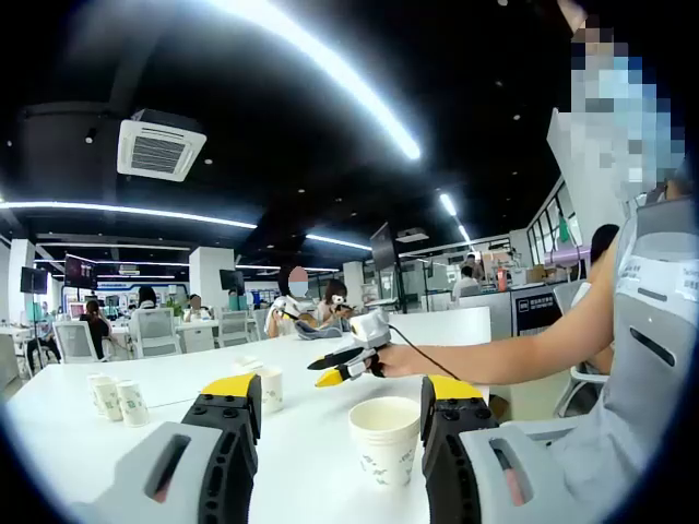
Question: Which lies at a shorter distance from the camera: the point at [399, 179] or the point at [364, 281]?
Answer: the point at [399, 179]

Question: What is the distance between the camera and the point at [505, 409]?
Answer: 1.16 m

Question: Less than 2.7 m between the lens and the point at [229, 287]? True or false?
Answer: false

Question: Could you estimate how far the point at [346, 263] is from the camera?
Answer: 5.83 m

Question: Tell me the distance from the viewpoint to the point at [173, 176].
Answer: 1.97 m

